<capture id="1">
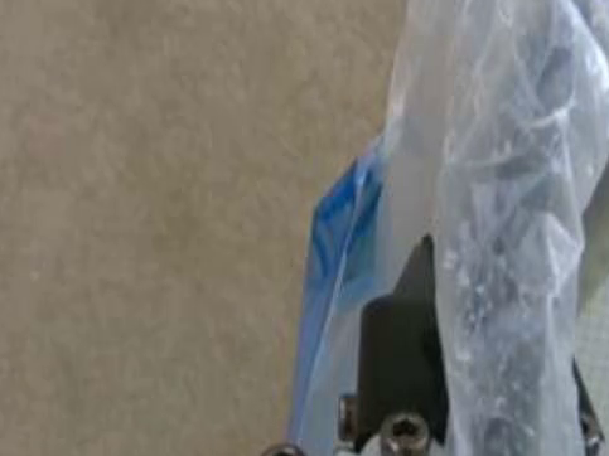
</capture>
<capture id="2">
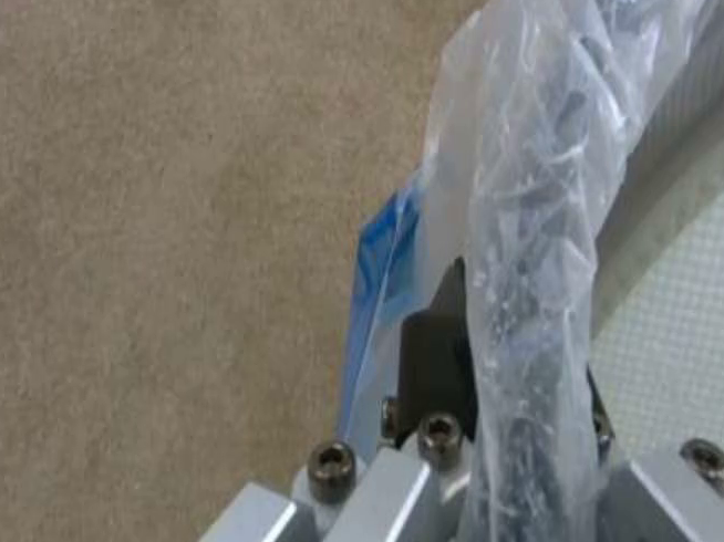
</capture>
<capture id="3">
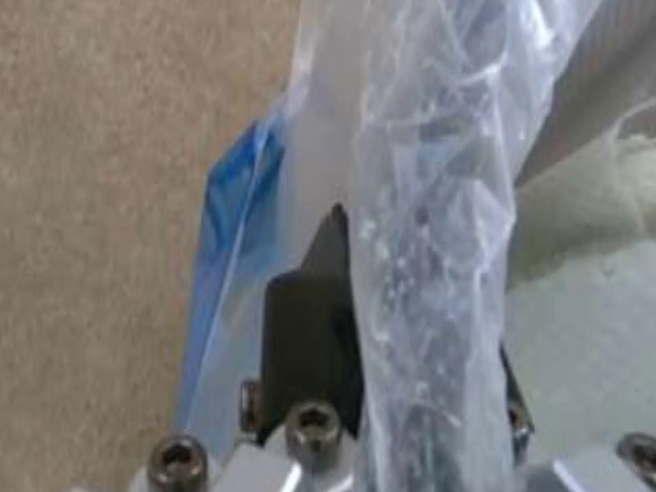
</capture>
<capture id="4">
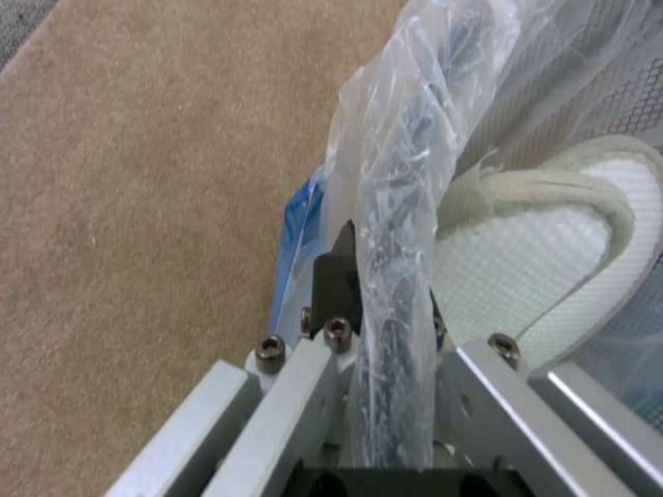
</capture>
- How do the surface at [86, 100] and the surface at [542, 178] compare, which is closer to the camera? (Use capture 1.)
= surface at [542, 178]
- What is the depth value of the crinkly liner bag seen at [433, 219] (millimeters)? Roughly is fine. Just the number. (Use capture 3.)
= 100
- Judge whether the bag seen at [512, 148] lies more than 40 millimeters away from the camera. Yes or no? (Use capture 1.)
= yes
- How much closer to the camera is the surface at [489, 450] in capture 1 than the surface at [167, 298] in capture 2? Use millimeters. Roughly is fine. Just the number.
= 336
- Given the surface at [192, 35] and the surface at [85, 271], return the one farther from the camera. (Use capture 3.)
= surface at [192, 35]
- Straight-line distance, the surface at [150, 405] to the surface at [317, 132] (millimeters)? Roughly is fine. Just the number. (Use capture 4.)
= 306
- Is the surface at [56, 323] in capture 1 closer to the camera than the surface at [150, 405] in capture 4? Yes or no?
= no
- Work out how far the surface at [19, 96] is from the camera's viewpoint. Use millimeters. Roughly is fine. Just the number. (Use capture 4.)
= 346
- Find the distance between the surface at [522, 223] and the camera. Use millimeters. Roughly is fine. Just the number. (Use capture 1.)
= 96
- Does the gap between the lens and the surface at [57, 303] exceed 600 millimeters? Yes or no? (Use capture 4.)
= no
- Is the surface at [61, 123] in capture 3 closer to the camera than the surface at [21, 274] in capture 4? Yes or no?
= no
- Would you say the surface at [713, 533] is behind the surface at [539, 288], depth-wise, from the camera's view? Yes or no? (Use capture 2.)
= no
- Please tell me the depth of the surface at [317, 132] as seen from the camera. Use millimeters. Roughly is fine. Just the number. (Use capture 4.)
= 451
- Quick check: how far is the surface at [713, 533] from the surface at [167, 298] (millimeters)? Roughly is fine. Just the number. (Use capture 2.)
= 408
